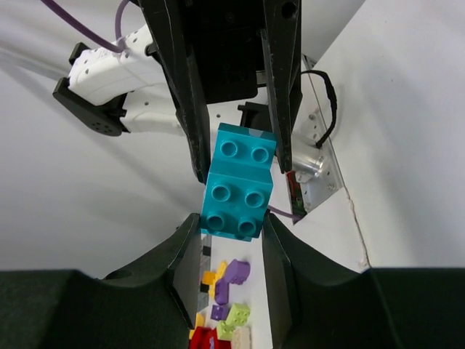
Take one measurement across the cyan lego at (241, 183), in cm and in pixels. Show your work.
Actual size ≈ 3.1 cm
Edge pixels: (208, 176), (271, 190)
Size in the image = √((271 - 208)² + (190 - 176)²) = 65 px
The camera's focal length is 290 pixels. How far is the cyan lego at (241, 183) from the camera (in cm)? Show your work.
Distance = focal length × actual size / size in the image = 290 × 3.1 / 65 = 13.8 cm
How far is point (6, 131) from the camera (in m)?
0.91
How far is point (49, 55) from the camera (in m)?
0.72
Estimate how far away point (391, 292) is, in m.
0.03
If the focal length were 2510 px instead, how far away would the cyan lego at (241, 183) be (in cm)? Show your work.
Distance = focal length × actual size / size in the image = 2510 × 3.1 / 65 = 119.7 cm
